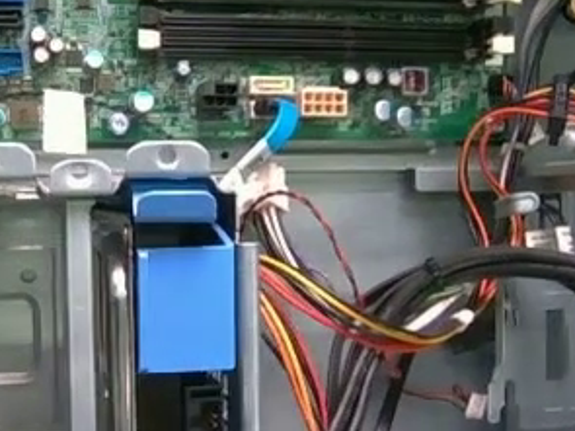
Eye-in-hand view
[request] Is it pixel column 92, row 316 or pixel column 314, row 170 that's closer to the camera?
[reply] pixel column 92, row 316
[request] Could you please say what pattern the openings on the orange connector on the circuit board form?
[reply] A grid of small squares
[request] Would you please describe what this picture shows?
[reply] It shows the inside of a computer, with a green circuit board along the top, a blue plastic part in a metal frame, and bundles of colourful wires.
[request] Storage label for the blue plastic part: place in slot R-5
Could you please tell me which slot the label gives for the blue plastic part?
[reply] The label says it should go in slot R-5.
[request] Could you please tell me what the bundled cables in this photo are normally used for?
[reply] Carrying power or data
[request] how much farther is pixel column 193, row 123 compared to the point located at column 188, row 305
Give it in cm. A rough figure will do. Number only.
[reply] 14
